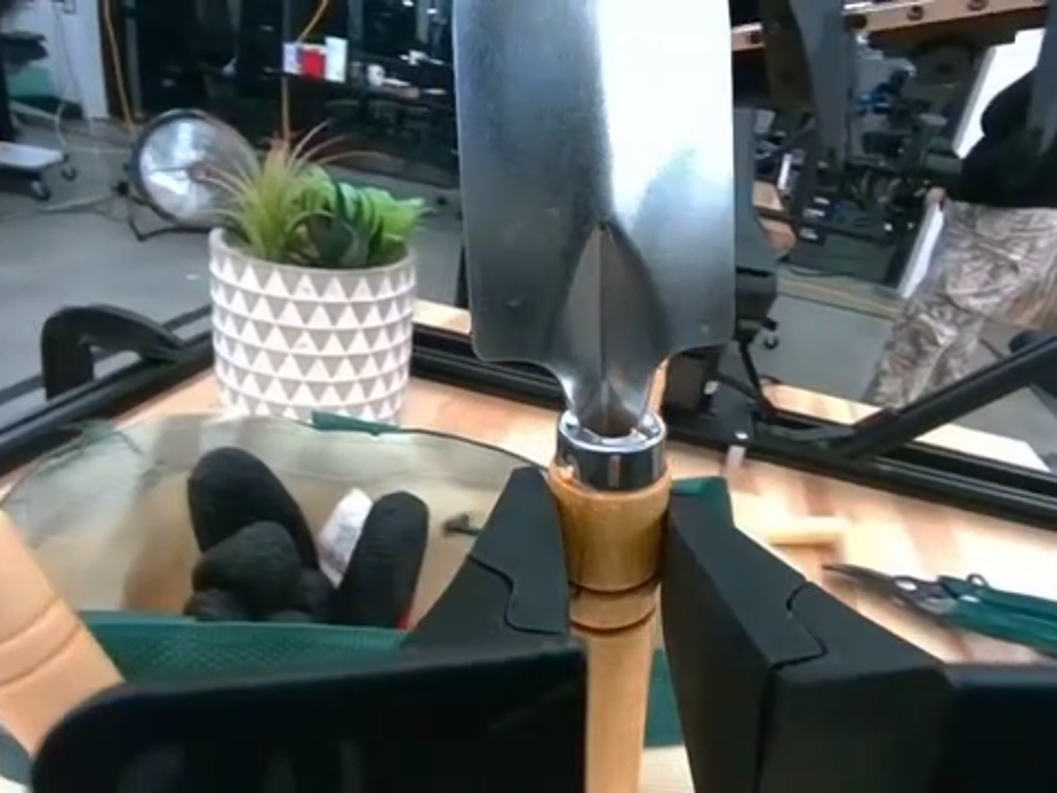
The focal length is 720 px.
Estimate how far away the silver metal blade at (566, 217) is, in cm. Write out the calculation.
Physical span ~ 3.2 cm
Edge pixels: (466, 219), (732, 215)
Span in the image = sqrt((732 - 466)**2 + (219 - 215)**2) = 266 px
Distance from the camera = focal length * physical span / span in the image = 720 * 3.2 / 266 = 8.7 cm
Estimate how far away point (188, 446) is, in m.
0.204
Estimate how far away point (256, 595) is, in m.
0.178
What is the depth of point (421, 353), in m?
0.620
